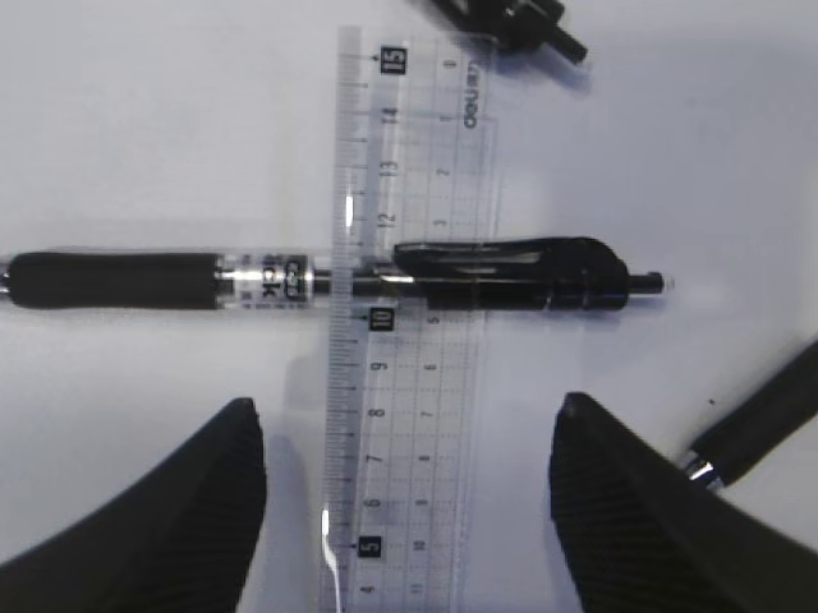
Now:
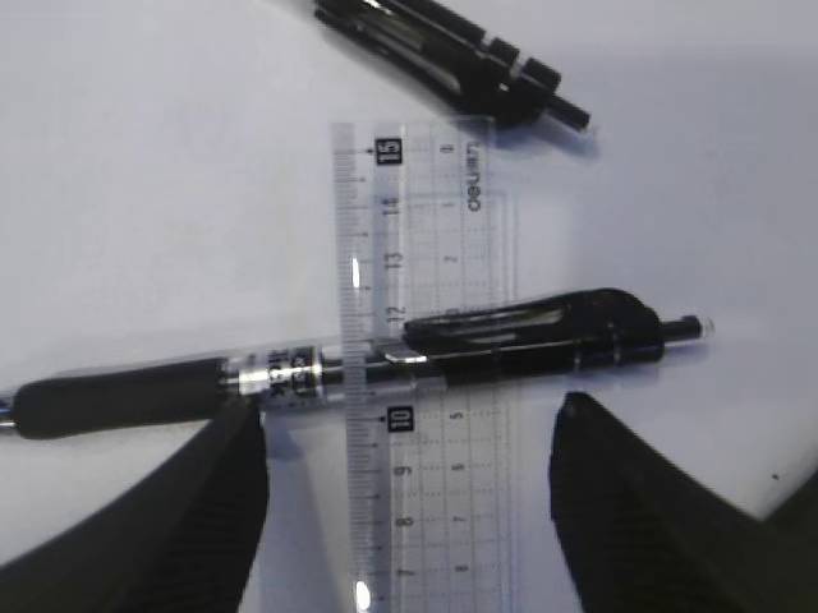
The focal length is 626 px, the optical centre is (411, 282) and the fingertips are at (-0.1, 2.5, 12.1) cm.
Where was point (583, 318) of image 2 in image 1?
[560, 262]
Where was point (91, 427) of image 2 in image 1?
[85, 303]
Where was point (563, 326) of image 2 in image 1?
[540, 266]
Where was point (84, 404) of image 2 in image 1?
[81, 279]
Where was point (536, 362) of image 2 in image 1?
[511, 296]
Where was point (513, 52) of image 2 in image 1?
out of view
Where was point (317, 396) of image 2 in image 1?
[306, 301]
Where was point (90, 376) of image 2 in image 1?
[86, 253]
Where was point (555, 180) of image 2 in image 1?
[547, 111]
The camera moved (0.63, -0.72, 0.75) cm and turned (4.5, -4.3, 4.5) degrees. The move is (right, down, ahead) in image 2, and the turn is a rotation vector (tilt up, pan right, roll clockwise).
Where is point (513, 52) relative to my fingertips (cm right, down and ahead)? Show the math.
In image 1: out of view, so can't triangulate
Estimated depth: about 12.3 cm
Right of the camera = (x - centre x) * depth / focal length = (513 - 411) * 12.3 / 626 = 2.0 cm
Down from the camera = (y - centre y) * depth / focal length = (52 - 282) * 12.3 / 626 = -4.5 cm
Offset = (right, down, depth) - fingertips = (2.0, -4.5, 12.3) - (-0.1, 2.5, 12.1) = (2.1, -7.0, 0.2) cm
Between the fingers? no
